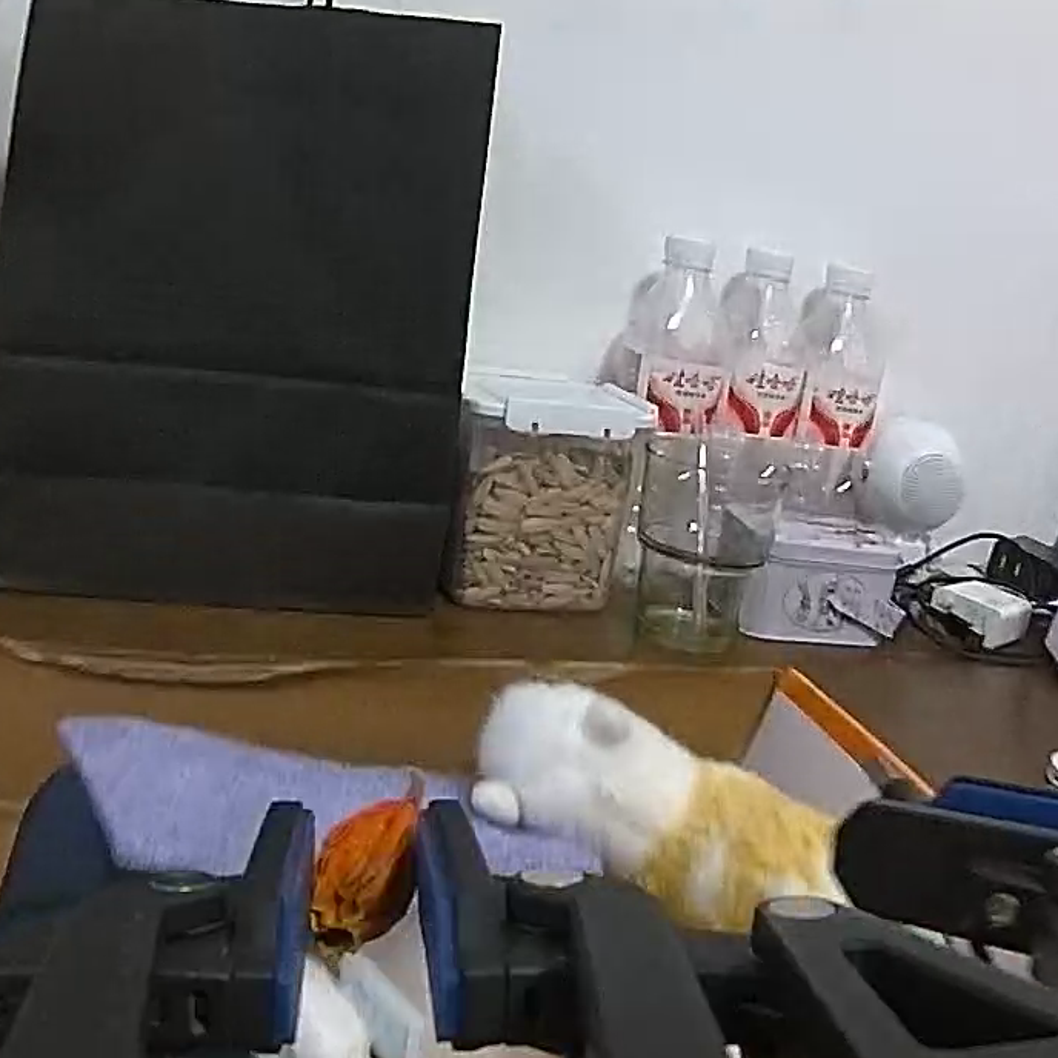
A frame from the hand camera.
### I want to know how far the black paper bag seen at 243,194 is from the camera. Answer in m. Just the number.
0.575

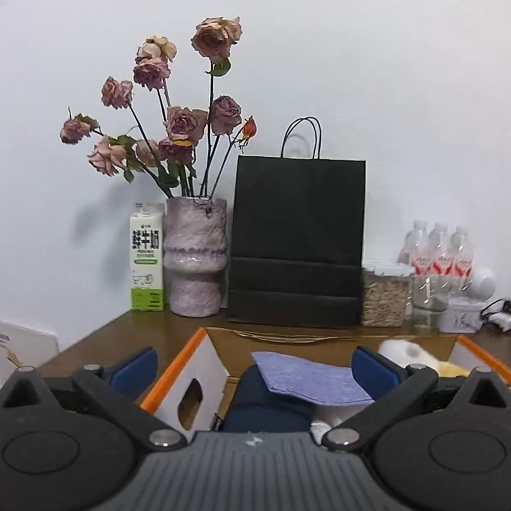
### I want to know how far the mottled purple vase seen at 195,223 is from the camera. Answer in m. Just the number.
0.570

